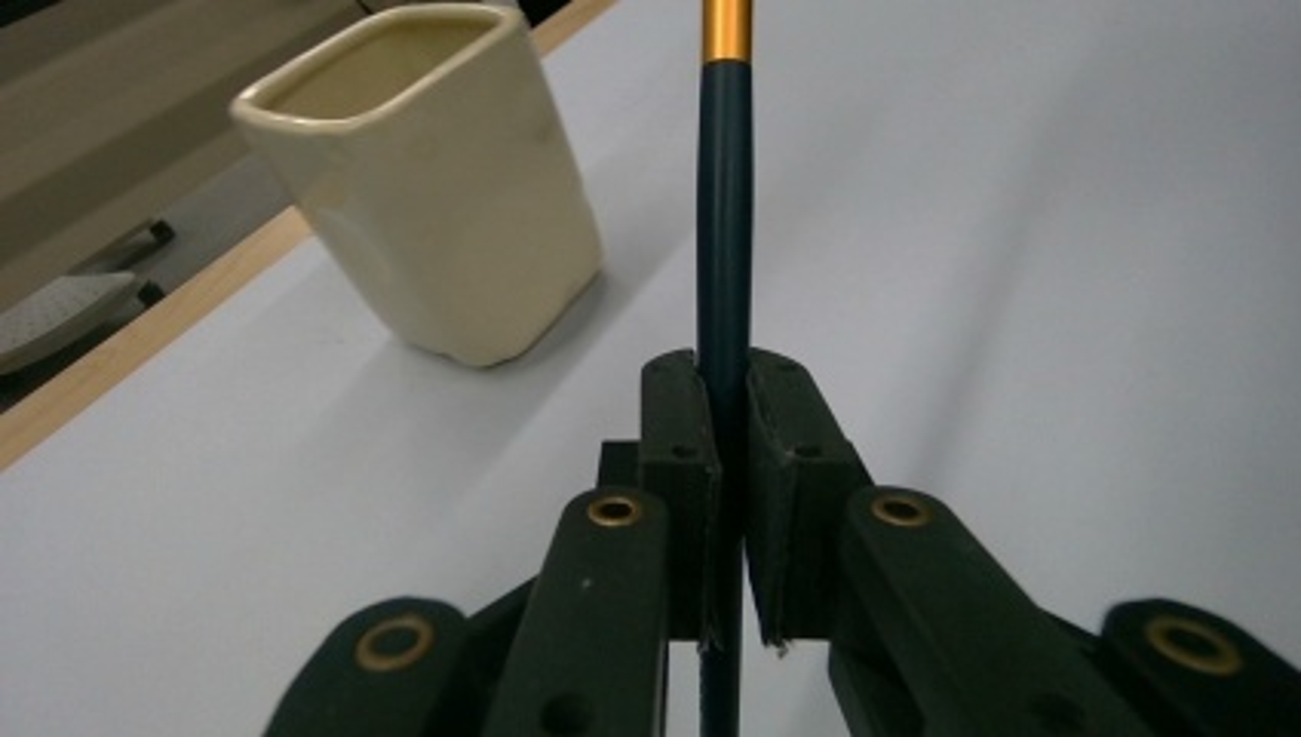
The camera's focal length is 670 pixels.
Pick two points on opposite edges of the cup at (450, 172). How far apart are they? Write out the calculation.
Actual size ~ 9.4 cm
Opposite edges: (336, 256), (552, 99)
Size in the image = sqrt((552 - 336)**2 + (256 - 99)**2) = 267 px
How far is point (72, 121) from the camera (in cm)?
105.6
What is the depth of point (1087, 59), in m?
0.311
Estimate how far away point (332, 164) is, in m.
0.193
